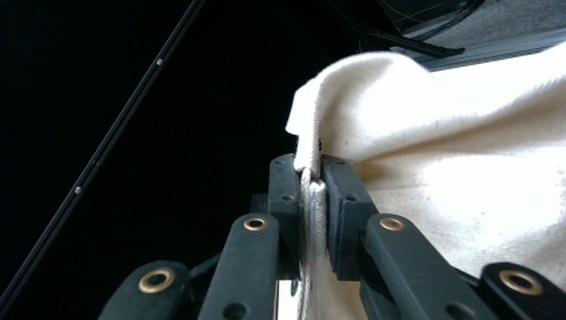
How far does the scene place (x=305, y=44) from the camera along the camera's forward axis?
1378mm

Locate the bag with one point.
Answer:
[467,180]

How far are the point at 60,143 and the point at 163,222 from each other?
17.54 inches

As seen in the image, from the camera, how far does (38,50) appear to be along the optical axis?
0.873 m

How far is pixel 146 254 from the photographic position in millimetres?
1135

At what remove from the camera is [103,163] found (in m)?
1.006

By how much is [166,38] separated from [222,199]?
0.673m

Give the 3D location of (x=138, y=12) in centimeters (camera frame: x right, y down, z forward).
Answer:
(-49.5, -51.2, 99.1)

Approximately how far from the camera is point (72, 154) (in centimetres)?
95.8

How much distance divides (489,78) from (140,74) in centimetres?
102.4

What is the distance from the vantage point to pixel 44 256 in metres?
0.961

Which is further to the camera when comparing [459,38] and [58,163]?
[459,38]

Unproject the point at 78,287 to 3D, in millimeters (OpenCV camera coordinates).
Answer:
(-730, 454, 1029)

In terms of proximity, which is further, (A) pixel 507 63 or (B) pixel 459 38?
(B) pixel 459 38

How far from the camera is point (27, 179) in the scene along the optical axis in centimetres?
90.7

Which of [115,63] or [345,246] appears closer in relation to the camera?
[345,246]

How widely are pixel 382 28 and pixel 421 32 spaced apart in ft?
0.853

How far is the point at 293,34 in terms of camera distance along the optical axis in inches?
52.55
